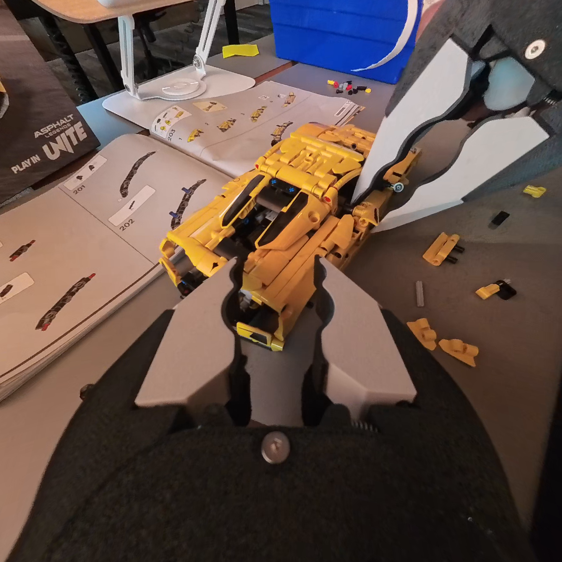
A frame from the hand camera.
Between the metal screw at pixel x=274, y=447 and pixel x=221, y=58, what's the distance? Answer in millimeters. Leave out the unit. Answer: 690
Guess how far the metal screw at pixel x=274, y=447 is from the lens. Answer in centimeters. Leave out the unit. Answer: 5.2
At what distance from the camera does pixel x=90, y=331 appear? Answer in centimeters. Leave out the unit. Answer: 18.4
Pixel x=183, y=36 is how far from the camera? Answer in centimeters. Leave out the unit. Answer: 262.1
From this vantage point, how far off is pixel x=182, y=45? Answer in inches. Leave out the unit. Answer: 97.0
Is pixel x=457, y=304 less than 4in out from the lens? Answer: no
